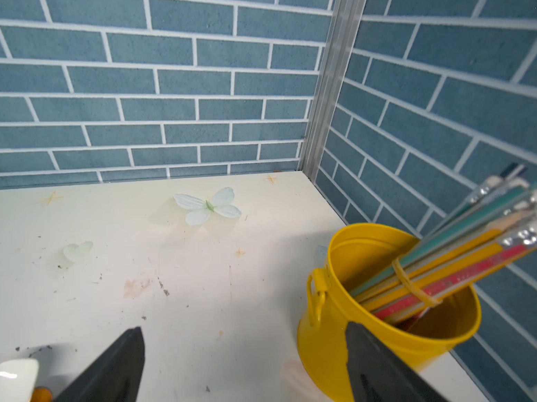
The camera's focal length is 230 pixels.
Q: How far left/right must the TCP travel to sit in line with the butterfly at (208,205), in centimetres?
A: Left 5.2 centimeters.
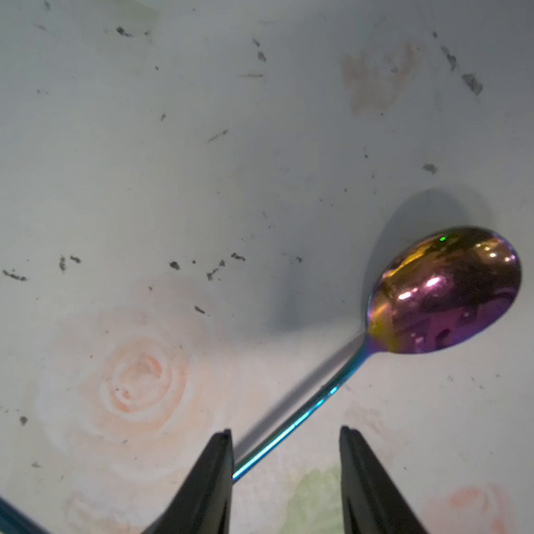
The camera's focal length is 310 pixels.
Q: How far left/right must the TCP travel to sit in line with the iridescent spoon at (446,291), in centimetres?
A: Right 5.9 centimeters.
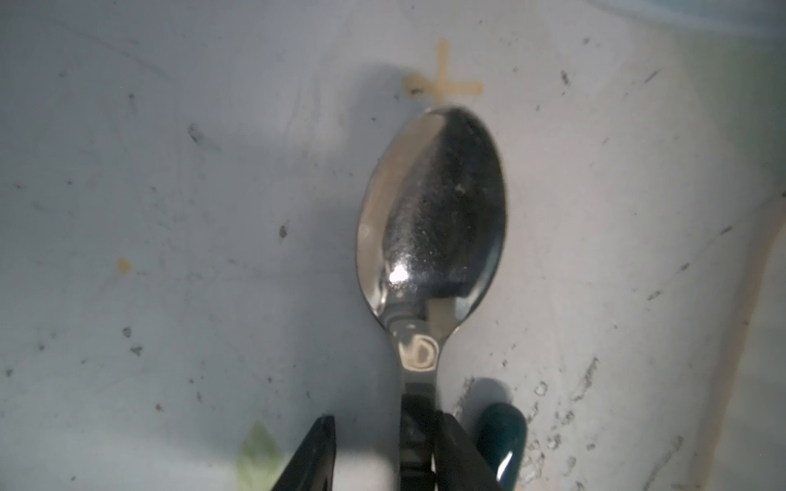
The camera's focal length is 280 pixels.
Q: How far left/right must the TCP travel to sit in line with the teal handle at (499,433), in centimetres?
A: Right 3.8 centimeters.
